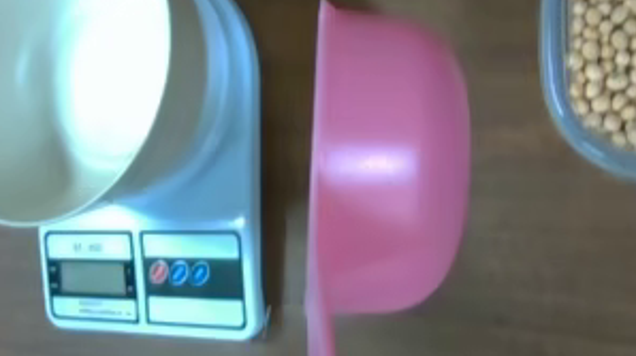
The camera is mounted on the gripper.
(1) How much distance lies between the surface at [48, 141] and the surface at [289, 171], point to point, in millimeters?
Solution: 144 mm
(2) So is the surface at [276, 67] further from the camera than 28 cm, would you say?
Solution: yes
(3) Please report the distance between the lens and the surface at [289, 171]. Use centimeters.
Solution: 39.5 cm
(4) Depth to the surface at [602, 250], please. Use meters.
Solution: 0.324 m
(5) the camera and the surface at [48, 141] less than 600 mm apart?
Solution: yes
